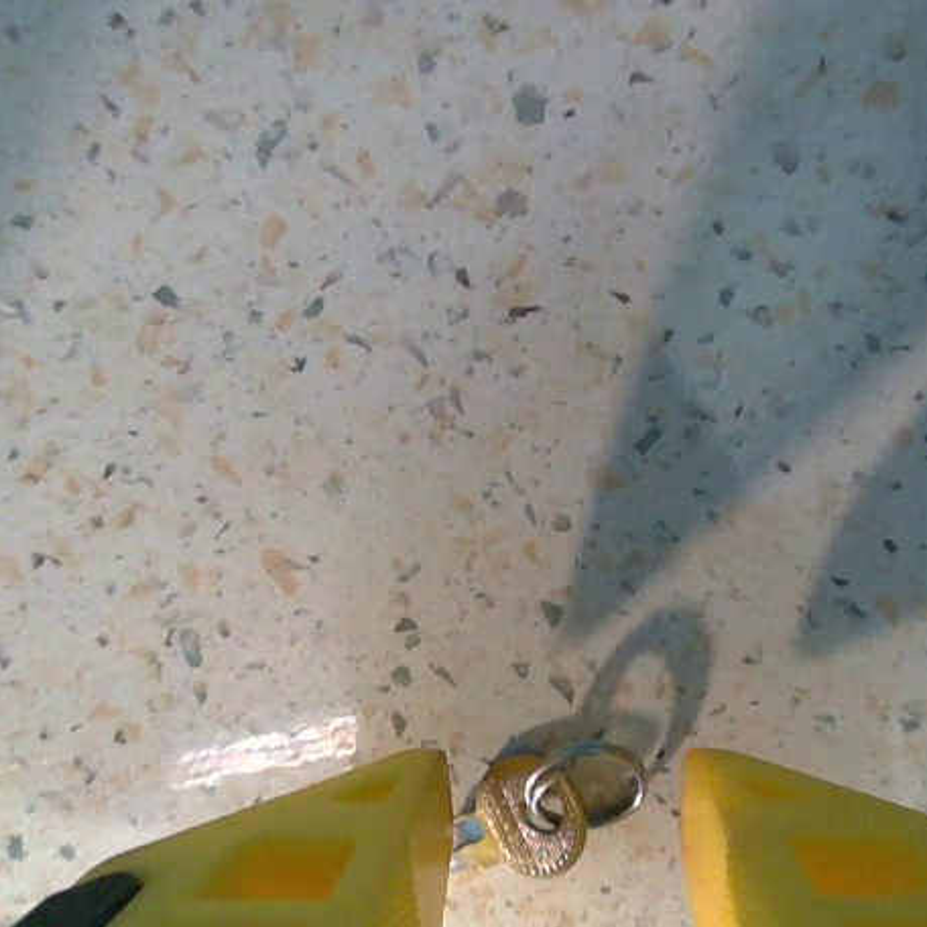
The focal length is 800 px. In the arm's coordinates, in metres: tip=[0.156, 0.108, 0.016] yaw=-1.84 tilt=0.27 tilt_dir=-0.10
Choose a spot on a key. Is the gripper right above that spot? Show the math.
Key: at (535, 814)
Where the gripper would land: (568, 759)
Gap right in the image: about -0.004 m
Gap up in the image: about -0.007 m
Image right, in the arm's axes = (cos(yaw), sin(yaw)) = (cos(-1.84), sin(-1.84)) = (-0.266, -0.964)
Image up, in the arm's axes = (-sin(yaw), cos(yaw)) = (0.964, -0.266)
Move = gap right * image right + gap up * image up = -0.004 * (-0.266, -0.964) + (-0.007) * (0.964, -0.266) = (-0.006, 0.006) m
Goal = tip + move = (0.156, 0.108) + (-0.006, 0.006) = (0.150, 0.114) m
Distance to move = sqrt((-0.006)^2 + 0.006^2) = 0.008 m
Lined up (within 0.02 m)? 0.008 < 0.02, so yes
